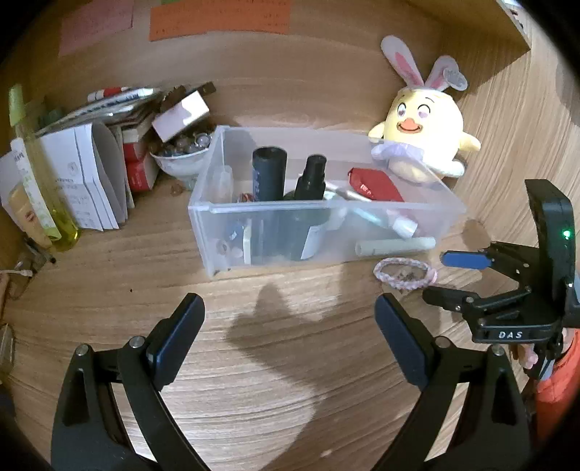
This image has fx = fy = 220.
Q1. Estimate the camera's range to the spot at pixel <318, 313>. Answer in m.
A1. 0.170 m

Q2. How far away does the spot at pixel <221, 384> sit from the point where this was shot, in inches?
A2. 4.8 in

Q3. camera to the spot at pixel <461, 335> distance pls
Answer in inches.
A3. 6.1 in

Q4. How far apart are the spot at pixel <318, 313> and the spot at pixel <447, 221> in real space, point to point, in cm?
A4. 16.1 cm

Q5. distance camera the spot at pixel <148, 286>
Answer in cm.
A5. 16.6 cm

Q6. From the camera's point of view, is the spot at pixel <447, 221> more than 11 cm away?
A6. Yes

